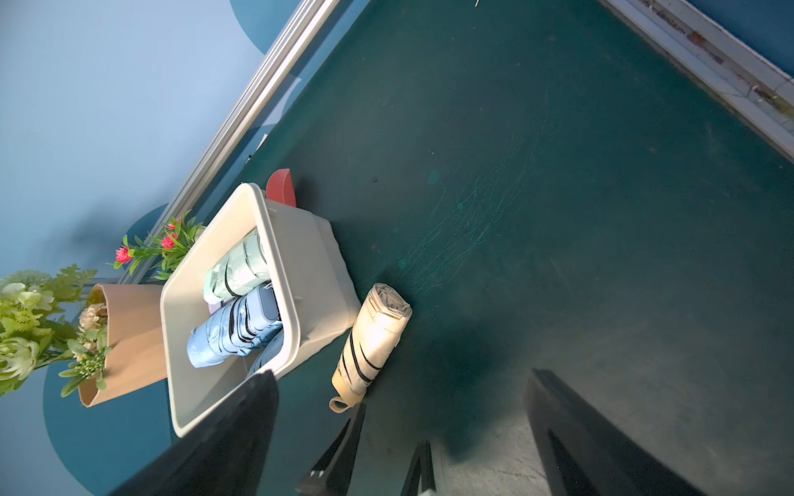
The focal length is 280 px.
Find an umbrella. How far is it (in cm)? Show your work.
Location: (373, 339)
Edges: (346, 341), (386, 360)
Apparent span = sqrt((386 - 346)^2 + (360 - 341)^2) = 44 px
Actual span ≈ 5.9 cm
Distance = focal length * actual span / apparent span = 280 * 5.9 / 44 = 37.5 cm
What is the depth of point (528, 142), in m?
0.31
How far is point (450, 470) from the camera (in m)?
0.32
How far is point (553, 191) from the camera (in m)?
0.29
